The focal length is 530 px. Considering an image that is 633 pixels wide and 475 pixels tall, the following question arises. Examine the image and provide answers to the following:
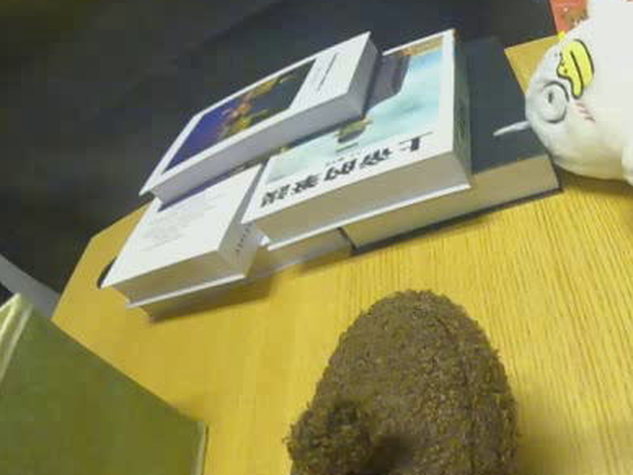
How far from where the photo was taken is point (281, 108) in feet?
1.52

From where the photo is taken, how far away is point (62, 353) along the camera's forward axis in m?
0.28

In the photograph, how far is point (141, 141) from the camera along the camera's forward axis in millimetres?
813

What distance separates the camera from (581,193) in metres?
0.33

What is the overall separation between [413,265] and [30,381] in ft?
0.86

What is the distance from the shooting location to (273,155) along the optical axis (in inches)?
18.18

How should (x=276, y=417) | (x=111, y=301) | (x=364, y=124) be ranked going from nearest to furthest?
(x=276, y=417), (x=364, y=124), (x=111, y=301)

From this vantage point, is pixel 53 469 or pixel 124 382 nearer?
pixel 53 469

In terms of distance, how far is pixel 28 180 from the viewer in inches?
34.66

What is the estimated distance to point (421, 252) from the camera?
14.80 inches

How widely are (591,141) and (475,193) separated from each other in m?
0.09

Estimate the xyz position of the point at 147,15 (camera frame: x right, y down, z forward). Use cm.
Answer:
(-25.5, -36.7, 67.3)

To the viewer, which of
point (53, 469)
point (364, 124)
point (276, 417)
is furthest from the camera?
point (364, 124)

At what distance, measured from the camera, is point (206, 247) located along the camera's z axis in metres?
0.41

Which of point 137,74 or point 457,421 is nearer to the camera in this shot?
point 457,421

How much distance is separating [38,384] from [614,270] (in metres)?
0.33

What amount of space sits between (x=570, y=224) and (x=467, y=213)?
7.7 cm

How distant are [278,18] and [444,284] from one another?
0.52 m

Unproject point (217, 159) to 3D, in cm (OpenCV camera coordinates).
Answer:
(-9.1, -8.3, 47.9)

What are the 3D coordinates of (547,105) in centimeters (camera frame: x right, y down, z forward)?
(14.2, -10.6, 31.9)

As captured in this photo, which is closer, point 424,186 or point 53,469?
point 53,469

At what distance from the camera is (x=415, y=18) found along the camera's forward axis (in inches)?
25.16

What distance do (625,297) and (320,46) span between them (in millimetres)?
571
